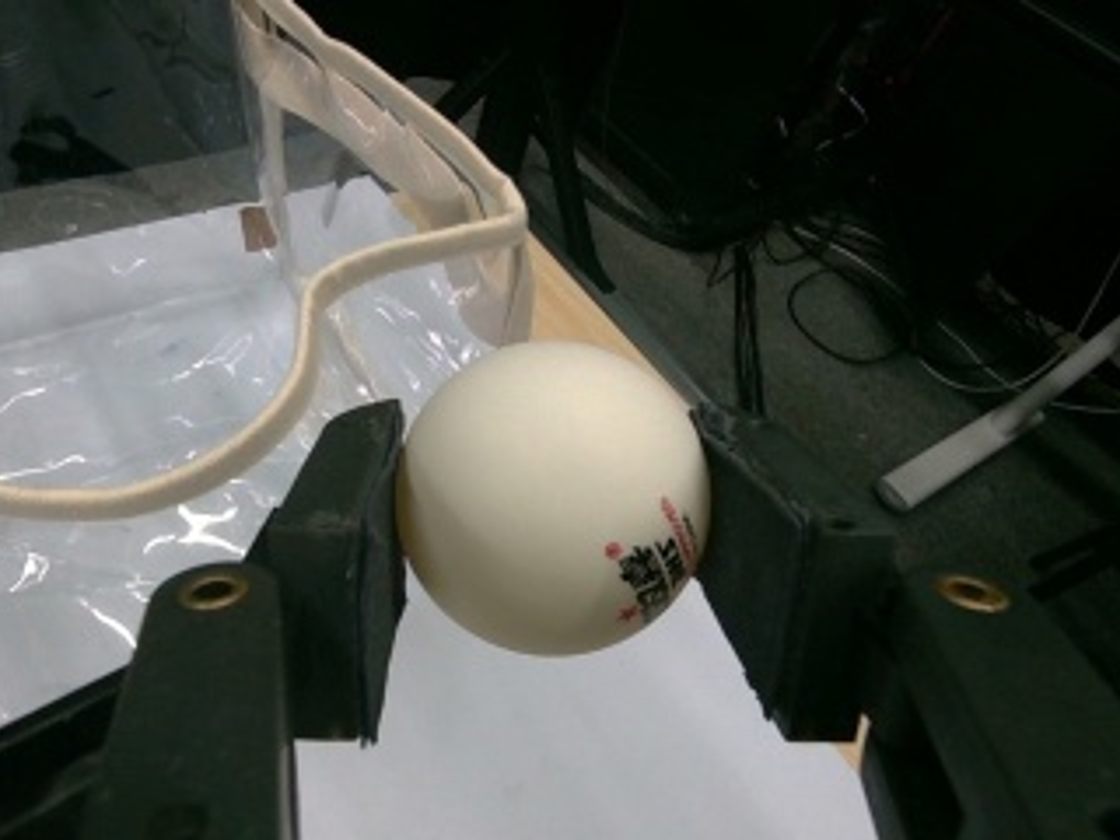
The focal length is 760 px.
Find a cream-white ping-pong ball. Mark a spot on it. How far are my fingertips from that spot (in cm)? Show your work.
Where the fingertips would meet: pixel (545, 463), depth: about 11.2 cm
Cream-white ping-pong ball: pixel (554, 467), depth: about 8.0 cm
Ahead = object depth - fingertip depth = 8.0 - 11.2 = -3.2 cm
Right of the fingertips: about -0.2 cm
Down from the fingertips: about -0.1 cm
Straight-line distance = sqrt(ahead^2 + right^2 + down^2) = sqrt((-3.2)^2 + (-0.2)^2 + (-0.1)^2) = 3.2 cm
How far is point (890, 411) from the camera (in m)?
1.443
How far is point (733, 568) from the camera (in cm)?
8.4
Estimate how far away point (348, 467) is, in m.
0.084
